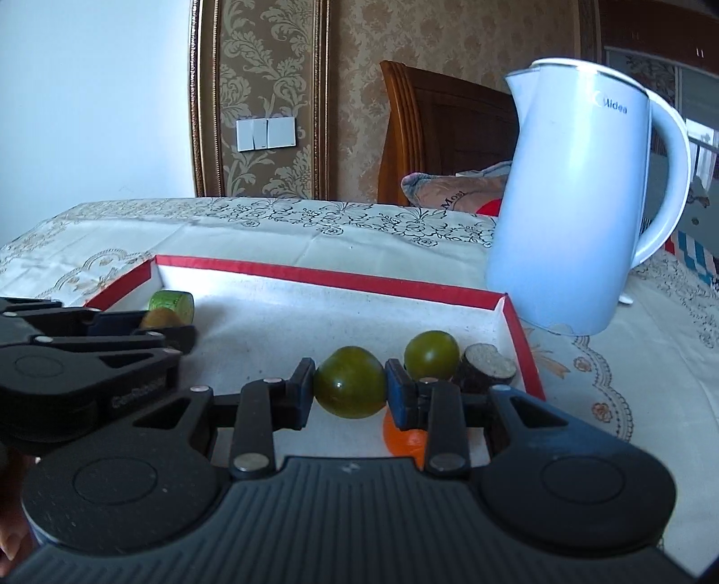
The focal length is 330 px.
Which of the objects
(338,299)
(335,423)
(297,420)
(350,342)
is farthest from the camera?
(338,299)

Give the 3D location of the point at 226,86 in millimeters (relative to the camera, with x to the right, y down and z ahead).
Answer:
(-326, -527, 737)

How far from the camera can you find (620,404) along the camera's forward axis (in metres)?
0.169

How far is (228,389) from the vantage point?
0.193 meters

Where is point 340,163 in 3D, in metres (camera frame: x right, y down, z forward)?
(-0.028, -0.407, 1.080)

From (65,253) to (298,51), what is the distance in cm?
80.4

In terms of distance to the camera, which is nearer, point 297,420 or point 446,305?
point 297,420

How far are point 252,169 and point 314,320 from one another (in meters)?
0.766

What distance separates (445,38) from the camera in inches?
41.89

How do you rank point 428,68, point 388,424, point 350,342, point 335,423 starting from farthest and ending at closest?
point 428,68, point 350,342, point 335,423, point 388,424

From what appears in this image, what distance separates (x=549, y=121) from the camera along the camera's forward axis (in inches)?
8.29

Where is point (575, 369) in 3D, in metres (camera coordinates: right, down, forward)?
(0.173, 0.065, 0.207)

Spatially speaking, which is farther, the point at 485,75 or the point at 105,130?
the point at 485,75

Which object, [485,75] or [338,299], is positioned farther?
[485,75]

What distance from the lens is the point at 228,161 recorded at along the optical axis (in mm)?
838

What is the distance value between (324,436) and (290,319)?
109mm

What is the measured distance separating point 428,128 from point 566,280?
995 mm

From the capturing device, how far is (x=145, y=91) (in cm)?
66.4

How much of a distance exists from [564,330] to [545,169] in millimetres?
139

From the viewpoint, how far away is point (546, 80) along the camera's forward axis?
0.198 m

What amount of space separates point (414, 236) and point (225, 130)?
0.658m

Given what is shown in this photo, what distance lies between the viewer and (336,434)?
0.168 meters

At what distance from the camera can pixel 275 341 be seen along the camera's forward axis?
23.4 centimetres
